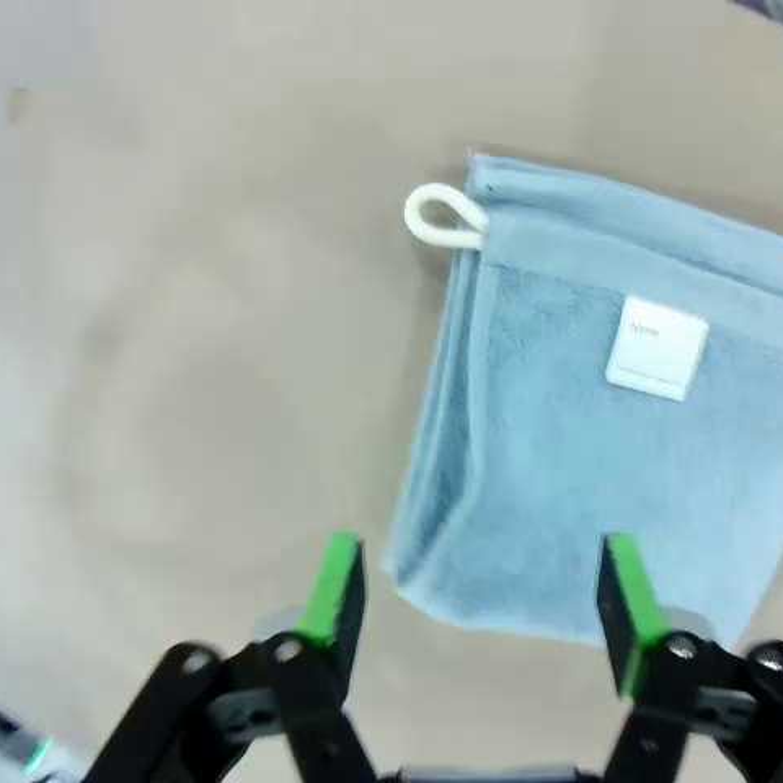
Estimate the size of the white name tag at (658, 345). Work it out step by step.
Real span ≈ 3.1 cm
Opposite edges: (646, 391), (668, 309)
Apparent span = √((668 - 646)² + (391 - 309)²) = 85 px
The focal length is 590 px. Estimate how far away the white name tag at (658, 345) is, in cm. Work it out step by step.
Distance = focal length · real span / apparent span = 590 · 3.1 / 85 = 21.5 cm
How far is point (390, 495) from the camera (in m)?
0.25
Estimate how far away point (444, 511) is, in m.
0.23
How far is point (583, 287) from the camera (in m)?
0.21
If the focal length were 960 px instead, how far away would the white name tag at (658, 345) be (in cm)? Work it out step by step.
Distance = focal length · real span / apparent span = 960 · 3.1 / 85 = 35.0 cm
